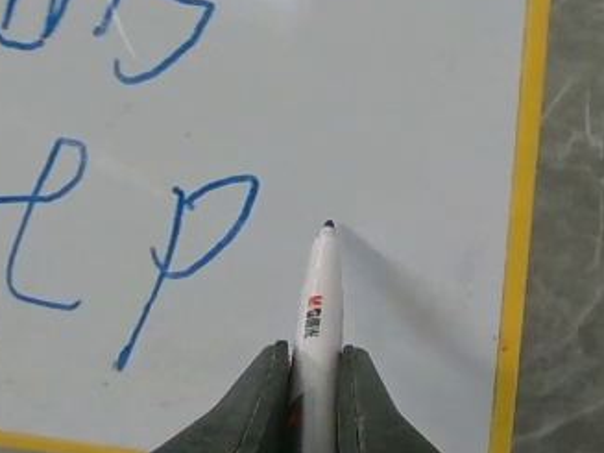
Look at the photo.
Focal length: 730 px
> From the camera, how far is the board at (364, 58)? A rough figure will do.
8 in
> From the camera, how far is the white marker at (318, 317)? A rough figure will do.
6 in
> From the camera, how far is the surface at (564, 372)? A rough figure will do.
18 in
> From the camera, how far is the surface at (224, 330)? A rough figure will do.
9 in
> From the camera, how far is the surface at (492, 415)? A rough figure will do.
8 in
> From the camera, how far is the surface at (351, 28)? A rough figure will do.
8 in
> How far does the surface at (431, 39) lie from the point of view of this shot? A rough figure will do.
8 in
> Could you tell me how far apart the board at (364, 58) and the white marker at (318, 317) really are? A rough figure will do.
3 in
